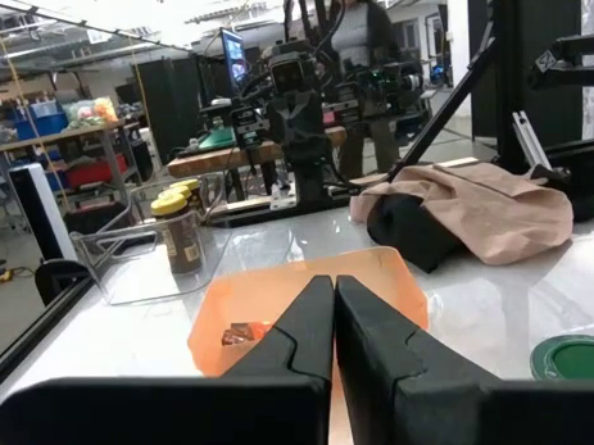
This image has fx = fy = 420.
**Question:** distance camera point (178, 318)
(in m)
**Answer:** 0.49

**Question:** Find the distance between point (186, 23) and the camera. (in m)
**Answer:** 4.28

**Question:** Give the depth of point (104, 85) relative to the camera. (in m)
**Answer:** 4.45

**Question:** If I'm looking through this camera, how far away is point (54, 95), in m?
**Answer:** 4.29

